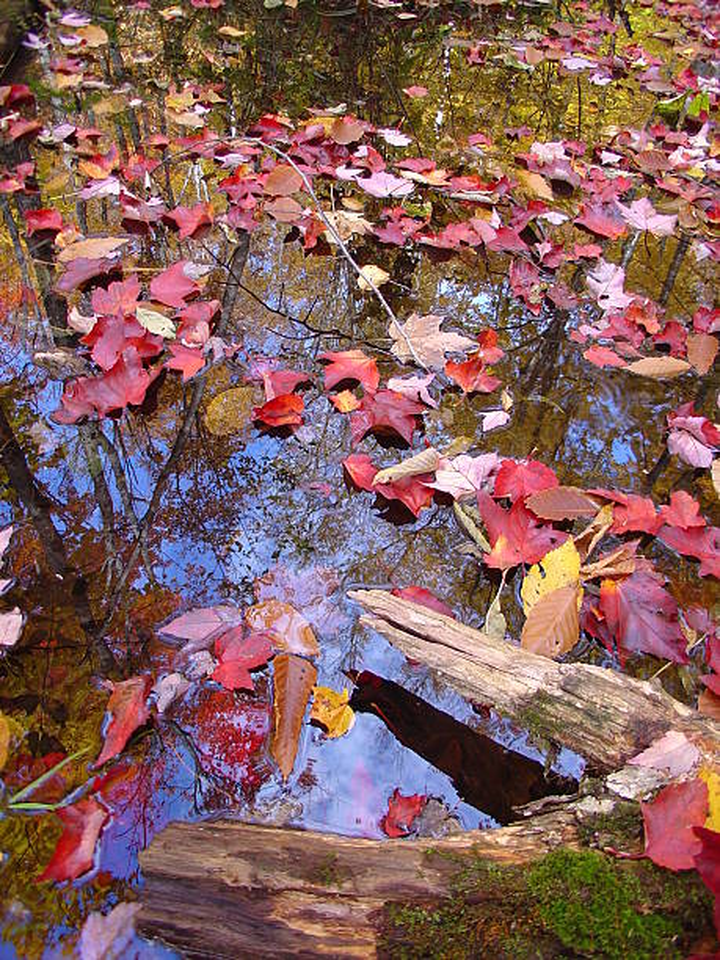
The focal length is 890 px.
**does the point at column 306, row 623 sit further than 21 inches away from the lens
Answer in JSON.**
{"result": true}

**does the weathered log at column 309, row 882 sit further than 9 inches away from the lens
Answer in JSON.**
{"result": true}

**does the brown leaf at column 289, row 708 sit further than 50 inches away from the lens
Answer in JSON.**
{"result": false}

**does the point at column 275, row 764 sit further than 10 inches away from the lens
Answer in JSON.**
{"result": true}

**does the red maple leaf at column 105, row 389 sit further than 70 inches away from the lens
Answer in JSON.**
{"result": false}

